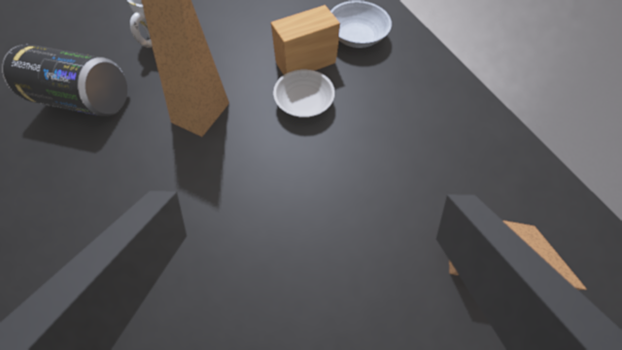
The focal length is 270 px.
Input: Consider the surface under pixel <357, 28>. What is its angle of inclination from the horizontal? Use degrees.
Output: 1
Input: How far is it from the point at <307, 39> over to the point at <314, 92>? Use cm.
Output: 7.2
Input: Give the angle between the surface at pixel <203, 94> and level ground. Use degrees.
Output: 90
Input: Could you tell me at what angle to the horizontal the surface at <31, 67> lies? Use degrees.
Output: 24
